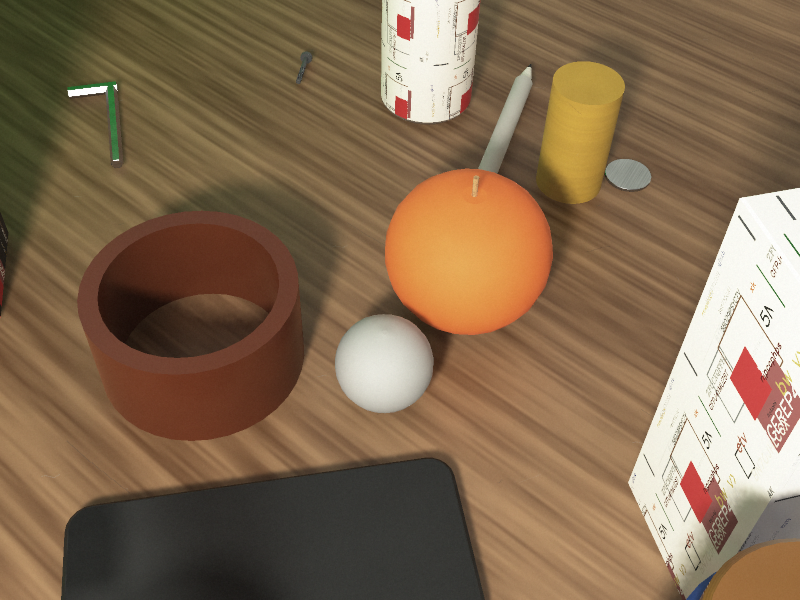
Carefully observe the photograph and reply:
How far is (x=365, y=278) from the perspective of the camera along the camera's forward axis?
0.483 metres

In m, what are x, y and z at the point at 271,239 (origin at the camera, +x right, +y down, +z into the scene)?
(-0.057, -0.027, 0.432)

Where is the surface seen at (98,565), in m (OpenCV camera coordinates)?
(-0.115, 0.102, 0.372)

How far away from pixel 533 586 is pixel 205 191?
27.1 cm

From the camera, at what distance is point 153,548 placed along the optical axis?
37.7 centimetres

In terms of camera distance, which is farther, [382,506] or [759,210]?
[382,506]

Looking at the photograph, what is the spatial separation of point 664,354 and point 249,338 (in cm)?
19.5

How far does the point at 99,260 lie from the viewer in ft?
1.382

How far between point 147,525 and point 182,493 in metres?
0.019

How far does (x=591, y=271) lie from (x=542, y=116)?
0.405ft

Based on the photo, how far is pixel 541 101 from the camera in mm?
578

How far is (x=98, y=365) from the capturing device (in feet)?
1.341

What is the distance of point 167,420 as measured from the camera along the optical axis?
0.408 meters

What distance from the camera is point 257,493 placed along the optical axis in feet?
1.292

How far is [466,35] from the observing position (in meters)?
0.521

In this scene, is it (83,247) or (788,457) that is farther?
(83,247)

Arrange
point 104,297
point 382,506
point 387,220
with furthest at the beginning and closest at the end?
1. point 387,220
2. point 104,297
3. point 382,506
